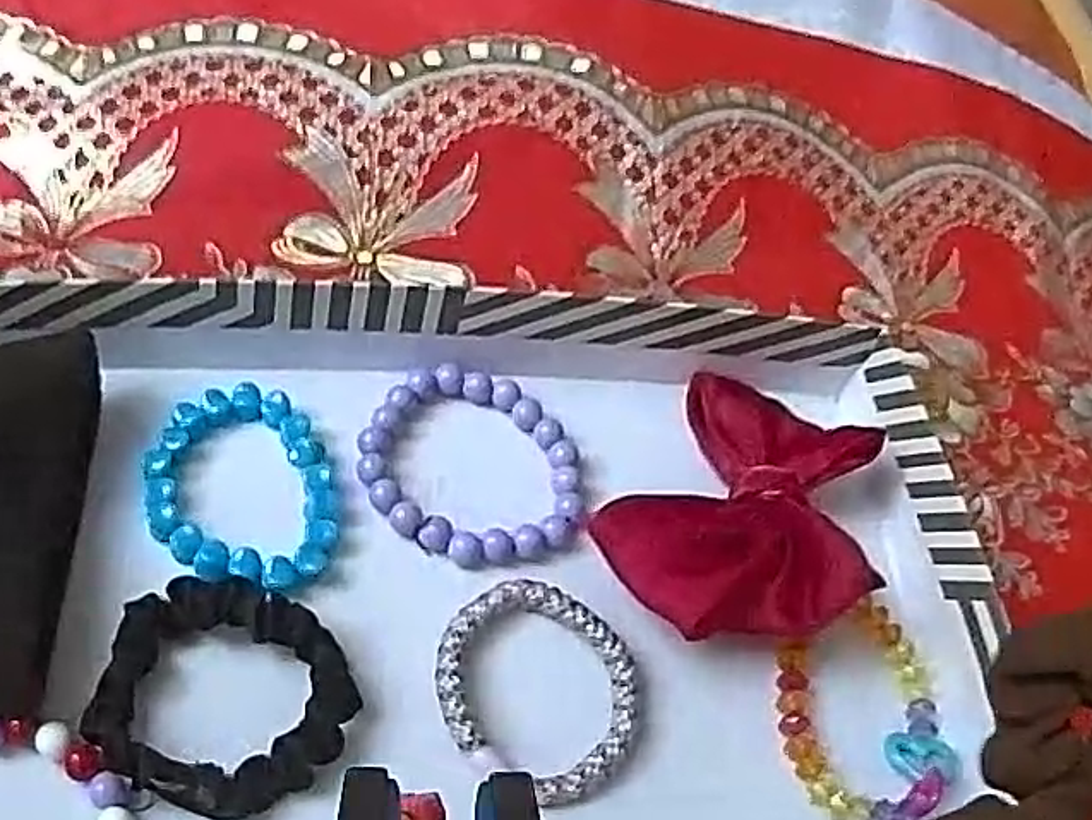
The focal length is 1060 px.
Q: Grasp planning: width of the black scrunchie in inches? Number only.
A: 2.4
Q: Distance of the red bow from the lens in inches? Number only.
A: 11.1
